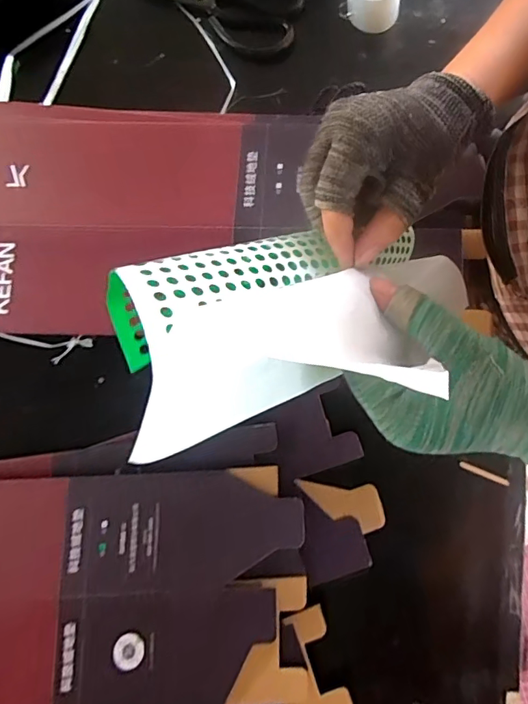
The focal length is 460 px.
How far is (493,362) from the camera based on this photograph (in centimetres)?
21.7

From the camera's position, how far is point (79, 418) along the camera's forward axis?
0.578 metres

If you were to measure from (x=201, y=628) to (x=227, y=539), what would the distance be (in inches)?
2.94

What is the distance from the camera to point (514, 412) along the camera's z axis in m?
0.220

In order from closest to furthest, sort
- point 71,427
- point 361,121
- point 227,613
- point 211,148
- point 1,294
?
point 361,121, point 211,148, point 1,294, point 227,613, point 71,427

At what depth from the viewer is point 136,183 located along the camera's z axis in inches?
17.06

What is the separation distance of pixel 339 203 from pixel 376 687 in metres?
0.500

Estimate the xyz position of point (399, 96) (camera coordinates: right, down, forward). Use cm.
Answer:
(7.2, -13.9, 21.5)

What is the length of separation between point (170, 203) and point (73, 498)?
1.007 feet

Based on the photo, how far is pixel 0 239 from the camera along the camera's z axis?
1.521 ft

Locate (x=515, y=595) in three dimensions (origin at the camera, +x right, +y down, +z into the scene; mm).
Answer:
(256, 230, 492)

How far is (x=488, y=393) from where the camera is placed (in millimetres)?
219

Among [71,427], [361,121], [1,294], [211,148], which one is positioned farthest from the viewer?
[71,427]

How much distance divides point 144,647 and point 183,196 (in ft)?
1.365

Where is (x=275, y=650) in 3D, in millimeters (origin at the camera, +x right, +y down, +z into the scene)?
(22, 256, 515)

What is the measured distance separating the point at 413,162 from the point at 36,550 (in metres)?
0.513

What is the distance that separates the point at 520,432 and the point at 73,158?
444 mm

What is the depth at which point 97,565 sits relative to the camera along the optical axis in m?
0.544

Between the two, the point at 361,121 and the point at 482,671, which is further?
the point at 482,671

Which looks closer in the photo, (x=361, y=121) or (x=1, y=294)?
(x=361, y=121)

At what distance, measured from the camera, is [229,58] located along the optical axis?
50.9 centimetres

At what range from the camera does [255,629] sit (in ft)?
1.689

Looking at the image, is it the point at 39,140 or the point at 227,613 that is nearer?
the point at 39,140
